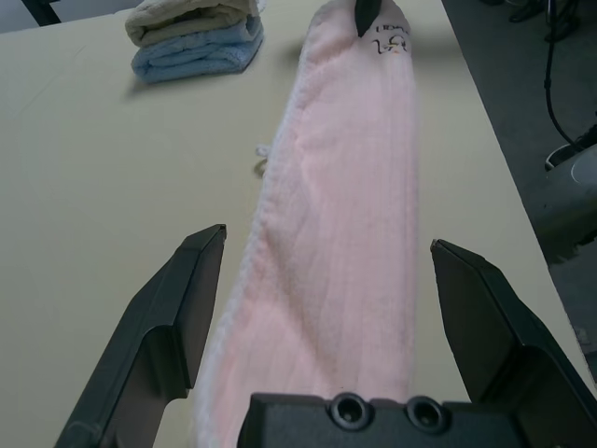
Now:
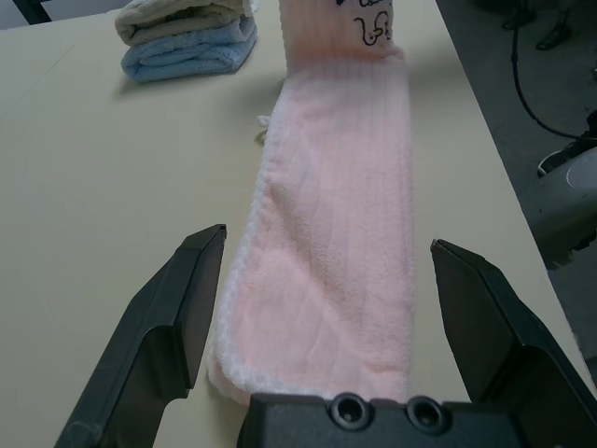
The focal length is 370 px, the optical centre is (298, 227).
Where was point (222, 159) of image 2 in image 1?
[223, 179]
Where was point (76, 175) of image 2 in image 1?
[83, 187]
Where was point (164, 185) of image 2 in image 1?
[165, 206]
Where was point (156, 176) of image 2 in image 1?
[157, 195]
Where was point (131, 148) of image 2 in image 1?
[136, 160]
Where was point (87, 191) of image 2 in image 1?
[92, 207]
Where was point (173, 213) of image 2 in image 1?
[170, 239]
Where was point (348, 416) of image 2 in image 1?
on the gripper
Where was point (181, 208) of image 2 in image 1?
[178, 234]
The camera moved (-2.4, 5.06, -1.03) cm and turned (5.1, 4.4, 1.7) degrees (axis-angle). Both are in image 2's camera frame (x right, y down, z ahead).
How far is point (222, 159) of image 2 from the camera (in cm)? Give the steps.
Same point in image 1: (223, 179)
Lens distortion: small
Corrected for the turn = (223, 179) rotated by (-5.1, -4.4, -1.7) degrees = (193, 214)
Shift in y = 214 - 159 = 55 px
Pixels from centre = 214 - 227 = -13 px
Depth = (focal length * move down - pixels from centre * move ahead) / shift = (370 * 5.06 - (-13) * (-1.03)) / 55 = (1872.2 - 13.39) / 55 = 1858.81 / 55 = 33.8 cm
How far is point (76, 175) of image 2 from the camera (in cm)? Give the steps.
Same point in image 1: (83, 187)
Lens distortion: small
Corrected for the turn = (83, 187) rotated by (-5.1, -4.4, -1.7) degrees = (44, 226)
Shift in y = 226 - 175 = 51 px
Pixels from centre = 226 - 227 = -1 px
Depth = (focal length * move down - pixels from centre * move ahead) / shift = (370 * 5.06 - (-1) * (-1.03)) / 51 = (1872.2 - 1.03) / 51 = 1871.17 / 51 = 36.7 cm
